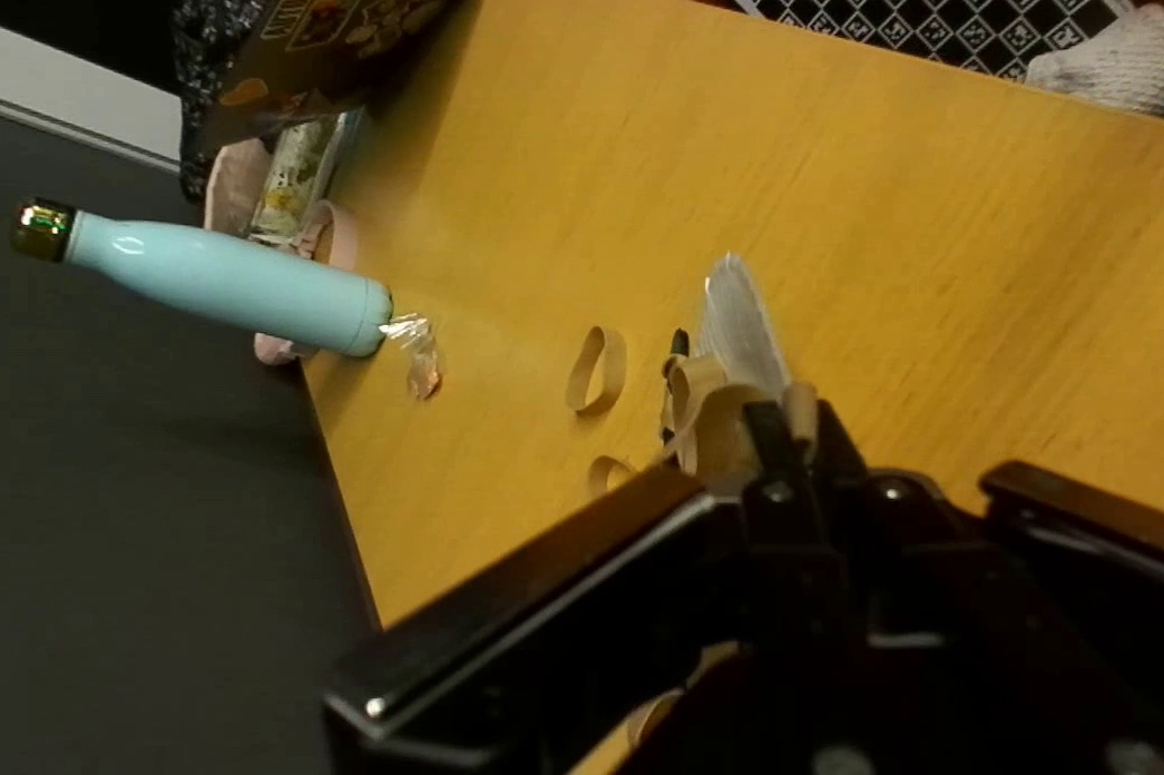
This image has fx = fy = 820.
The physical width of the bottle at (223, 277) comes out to 0.063 m.
